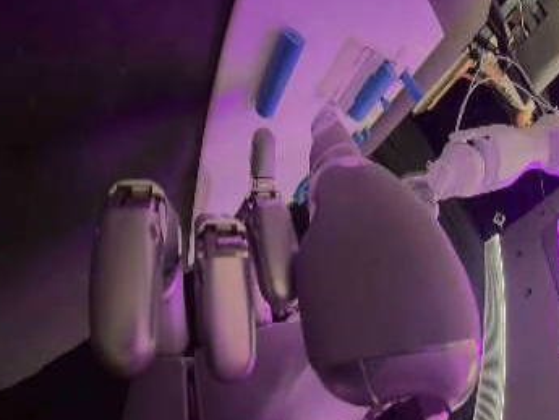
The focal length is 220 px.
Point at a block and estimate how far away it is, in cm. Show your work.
Location: (279, 72)
Opposite edges: (261, 112), (294, 33)
Apparent span = sqrt((294 - 261)**2 + (112 - 33)**2) = 86 px
Physical span ~ 4.5 cm
Distance = focal length * physical span / apparent span = 220 * 4.5 / 86 = 11.5 cm
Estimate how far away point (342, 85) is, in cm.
18.5
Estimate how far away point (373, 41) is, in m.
0.185
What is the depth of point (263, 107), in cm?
13.4
